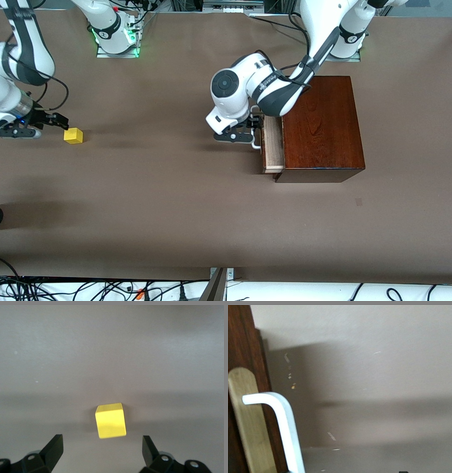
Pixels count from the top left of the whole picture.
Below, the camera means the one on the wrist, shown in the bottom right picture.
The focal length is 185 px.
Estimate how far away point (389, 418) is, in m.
0.287
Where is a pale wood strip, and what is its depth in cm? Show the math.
Pixel: (248, 428)
Opposite edges: (239, 433), (266, 426)
Apparent size = sqrt((266 - 239)**2 + (433 - 426)**2) = 28 px
Actual size ~ 2.5 cm
Depth = focal length * actual size / apparent size = 185 * 2.5 / 28 = 16.5 cm
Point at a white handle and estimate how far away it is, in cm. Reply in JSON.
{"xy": [290, 442], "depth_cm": 14.5}
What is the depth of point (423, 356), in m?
0.261
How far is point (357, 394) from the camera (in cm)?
28.6
